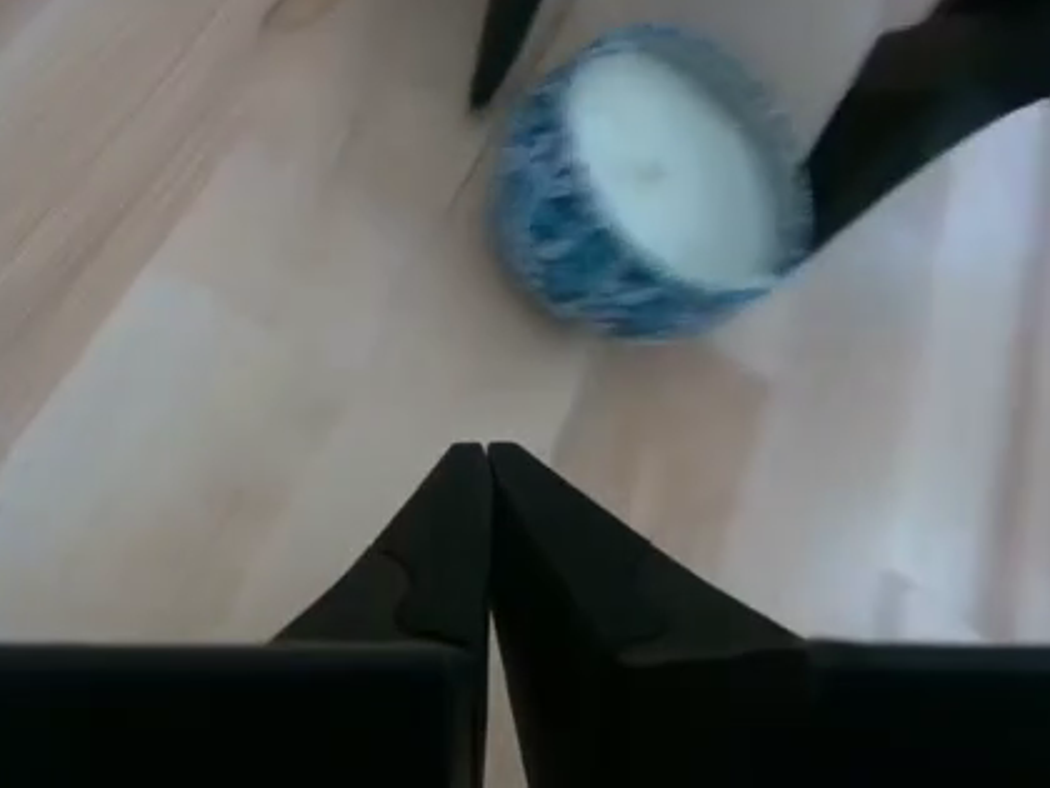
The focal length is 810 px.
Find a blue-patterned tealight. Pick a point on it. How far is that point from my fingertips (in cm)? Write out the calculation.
Where the fingertips would meet: at (490, 487), depth ≈ 11.0 cm
Blue-patterned tealight: at (578, 233), depth ≈ 15.3 cm
Forward = object depth - fingertip depth = 15.3 - 11.0 = 4.3 cm
Right of the fingertips ≈ 2.1 cm
Down from the fingertips ≈ -4.0 cm
Straight-line distance = √(forward² + right² + down²) = √(4.3² + 2.1² + (-4.0)²) = 6.2 cm
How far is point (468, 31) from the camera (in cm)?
19.7
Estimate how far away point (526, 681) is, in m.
0.082
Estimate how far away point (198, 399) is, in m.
0.138
